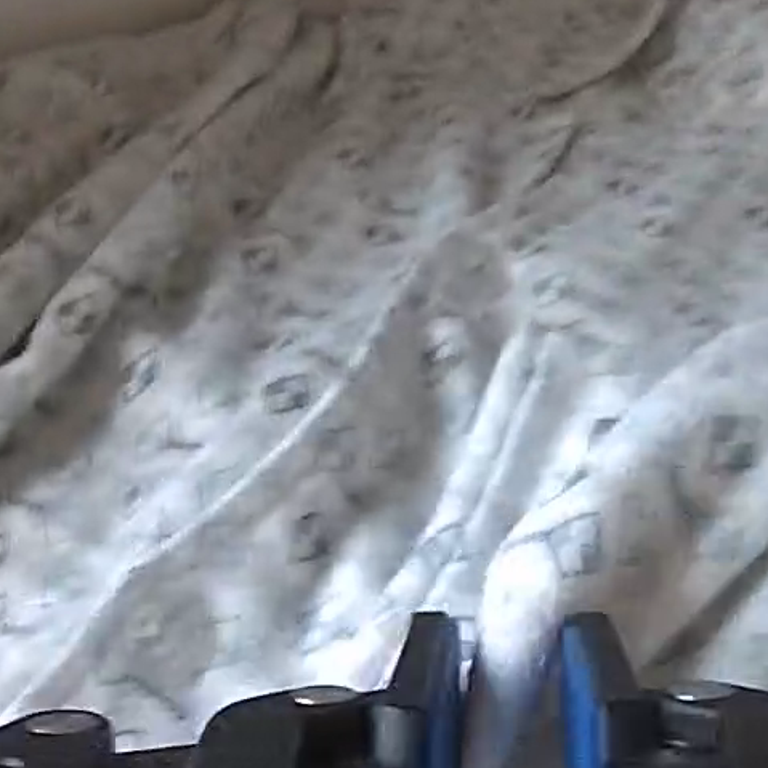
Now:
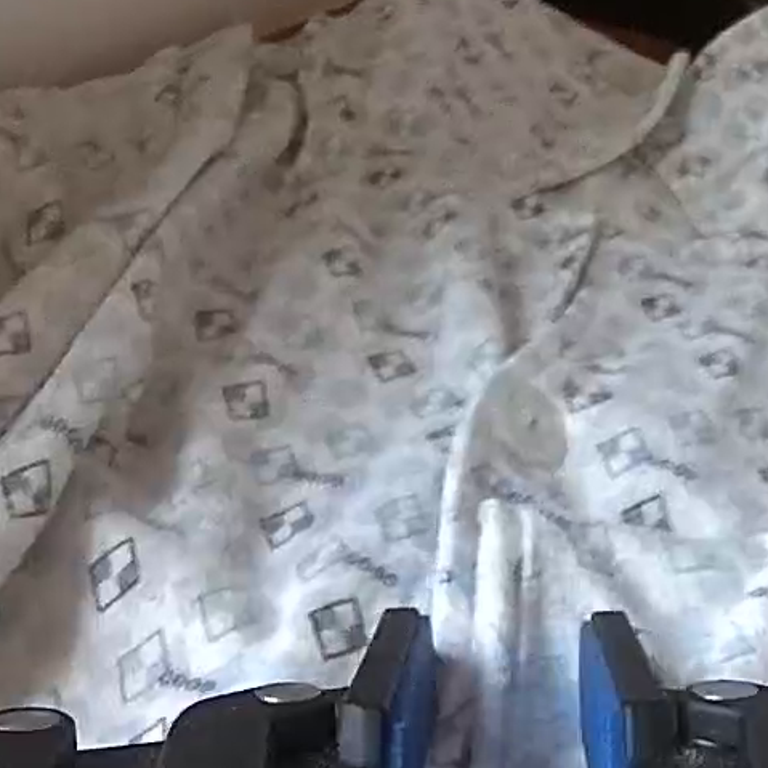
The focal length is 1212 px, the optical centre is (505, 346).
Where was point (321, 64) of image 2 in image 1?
[359, 7]
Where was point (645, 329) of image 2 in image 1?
[601, 203]
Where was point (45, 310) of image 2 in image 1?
[104, 195]
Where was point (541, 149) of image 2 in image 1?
[545, 68]
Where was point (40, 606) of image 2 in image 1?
[84, 404]
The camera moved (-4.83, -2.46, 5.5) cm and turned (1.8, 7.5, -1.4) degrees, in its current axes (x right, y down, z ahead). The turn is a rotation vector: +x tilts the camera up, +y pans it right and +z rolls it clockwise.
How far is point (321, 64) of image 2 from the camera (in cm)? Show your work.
Same point in image 1: (359, 7)
Lens distortion: too large to triangulate
Estimated depth ≈ 35.8 cm
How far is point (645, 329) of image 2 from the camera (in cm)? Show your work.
Same point in image 1: (601, 203)
Lens distortion: small
Without the rotation = (601, 203) rotated by (-1.8, -7.5, 1.4) degrees = (445, 242)
Disparity in x = 445 − 645 = -200 px
Pixels from centre = 445 − 505 = -60 px
Depth = (focal length × move right − pixels from centre × move ahead) ÷ disparity = (1212 × (-4.83) − (-60) × 5.5) ÷ (-200) = (-5853.96 − (-330)) ÷ (-200) = -5523.96 ÷ (-200) = 27.6 cm
